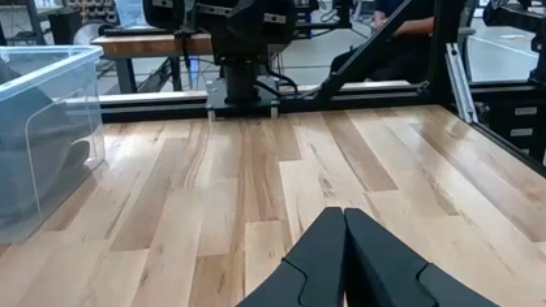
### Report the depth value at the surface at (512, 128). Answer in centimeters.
79.0 centimeters

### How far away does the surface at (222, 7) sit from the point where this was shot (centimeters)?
55.5 centimeters

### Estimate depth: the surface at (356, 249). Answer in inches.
3.3 inches

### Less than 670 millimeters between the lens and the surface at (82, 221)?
Yes

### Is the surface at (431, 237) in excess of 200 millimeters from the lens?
Yes

